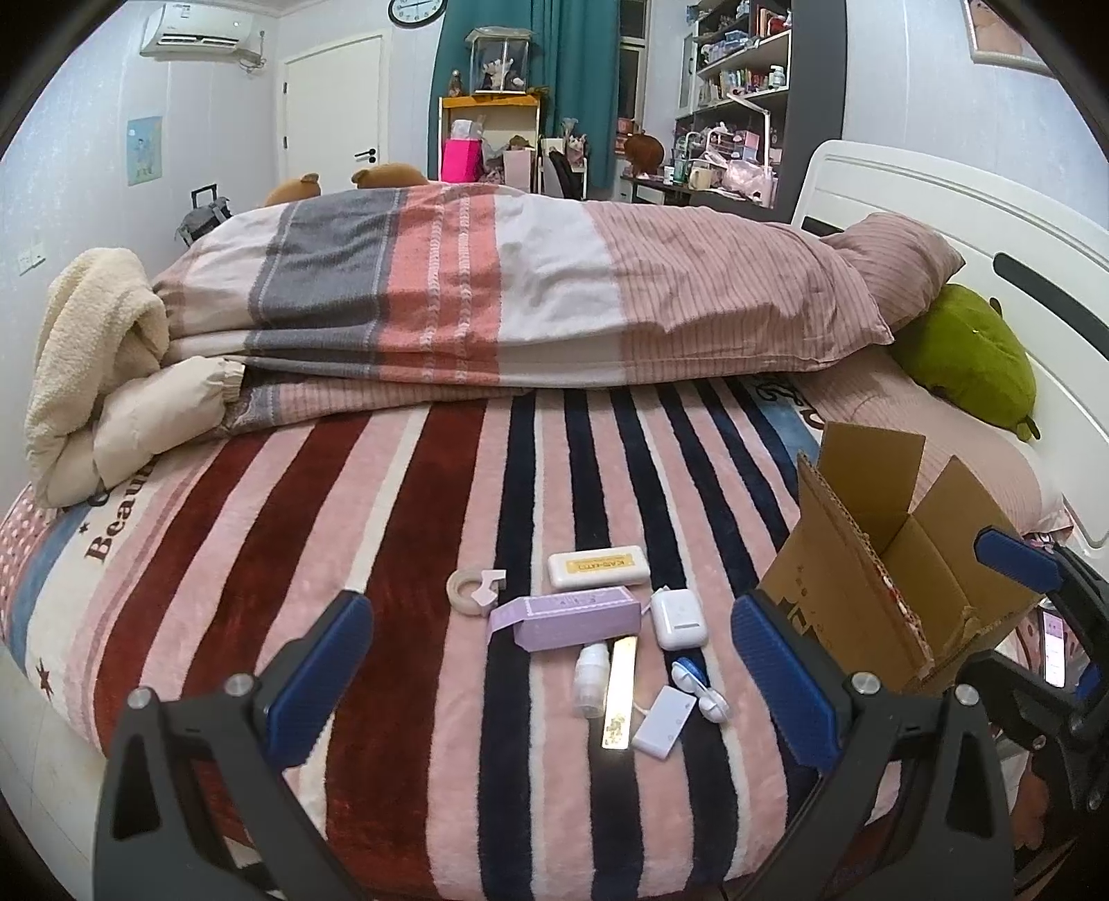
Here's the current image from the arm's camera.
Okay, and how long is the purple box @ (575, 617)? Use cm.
11.3 cm
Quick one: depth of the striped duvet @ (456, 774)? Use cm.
21.6 cm
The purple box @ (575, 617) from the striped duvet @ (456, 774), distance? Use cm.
13.9 cm
